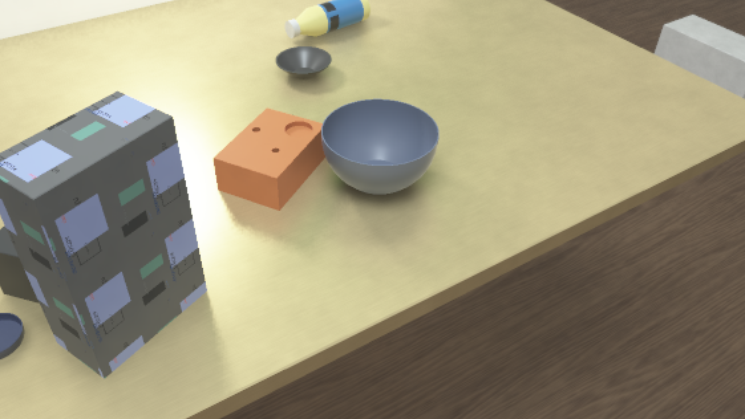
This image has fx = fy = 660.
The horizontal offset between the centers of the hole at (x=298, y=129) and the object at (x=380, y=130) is 112 mm.
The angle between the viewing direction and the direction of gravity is 49°.
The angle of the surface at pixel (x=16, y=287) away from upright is 0°.
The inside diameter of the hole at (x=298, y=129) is 37 mm.
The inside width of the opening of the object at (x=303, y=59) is 85 mm.
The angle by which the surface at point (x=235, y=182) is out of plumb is 0°.
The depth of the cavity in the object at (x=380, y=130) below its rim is 74 mm.
